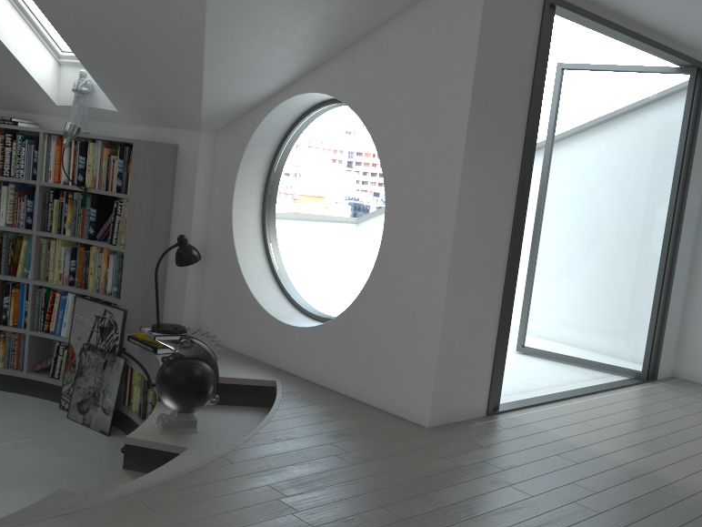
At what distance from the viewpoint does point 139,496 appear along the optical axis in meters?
3.06

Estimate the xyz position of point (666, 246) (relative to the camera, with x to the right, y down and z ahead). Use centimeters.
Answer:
(237, -13, 600)

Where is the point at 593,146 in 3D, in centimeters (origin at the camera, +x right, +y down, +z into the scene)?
(815, -394, 2699)

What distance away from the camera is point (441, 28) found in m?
4.27

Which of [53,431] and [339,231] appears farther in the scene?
[339,231]

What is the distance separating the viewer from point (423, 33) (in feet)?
14.3

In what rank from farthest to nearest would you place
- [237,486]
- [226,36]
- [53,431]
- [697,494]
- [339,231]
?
1. [339,231]
2. [53,431]
3. [226,36]
4. [697,494]
5. [237,486]

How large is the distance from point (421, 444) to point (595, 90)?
36633mm

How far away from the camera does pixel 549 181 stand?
27.4 meters

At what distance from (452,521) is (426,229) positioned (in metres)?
1.68

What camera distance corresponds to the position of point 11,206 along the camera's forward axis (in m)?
6.26

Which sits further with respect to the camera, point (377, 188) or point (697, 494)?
point (377, 188)

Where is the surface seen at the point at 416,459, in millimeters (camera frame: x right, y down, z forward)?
(314, 929, 3814)

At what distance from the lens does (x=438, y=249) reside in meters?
4.27

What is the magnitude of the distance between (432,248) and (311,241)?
19961 mm

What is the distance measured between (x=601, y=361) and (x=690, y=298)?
2115cm

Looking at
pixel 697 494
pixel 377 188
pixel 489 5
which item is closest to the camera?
pixel 697 494

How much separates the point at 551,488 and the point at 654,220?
2475cm

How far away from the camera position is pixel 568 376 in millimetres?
5980

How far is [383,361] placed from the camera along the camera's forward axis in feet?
15.0

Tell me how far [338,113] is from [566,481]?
102 ft

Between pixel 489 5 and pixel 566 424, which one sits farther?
pixel 566 424

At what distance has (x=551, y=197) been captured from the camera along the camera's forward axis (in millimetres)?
27398
